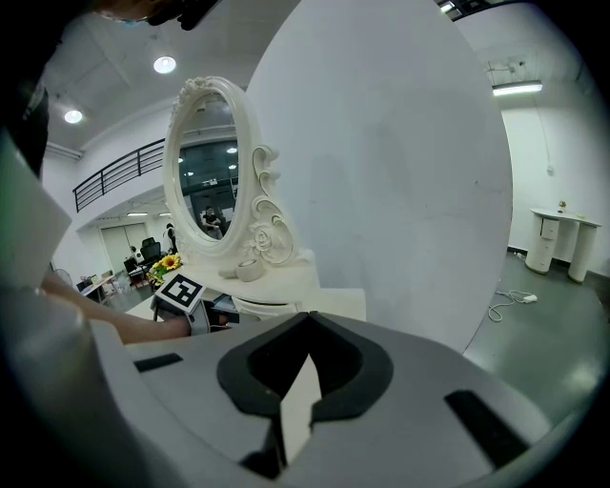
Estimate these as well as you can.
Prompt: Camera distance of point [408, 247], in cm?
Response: Roughly 35.1 centimeters.

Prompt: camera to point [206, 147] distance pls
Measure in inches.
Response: Roughly 123.8 inches.

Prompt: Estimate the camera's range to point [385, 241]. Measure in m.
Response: Roughly 0.421 meters.

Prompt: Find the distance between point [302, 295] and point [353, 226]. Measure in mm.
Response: Roughly 356 millimeters.

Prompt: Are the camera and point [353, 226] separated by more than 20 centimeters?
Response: Yes.

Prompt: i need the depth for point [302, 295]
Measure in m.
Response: Roughly 0.290 meters.

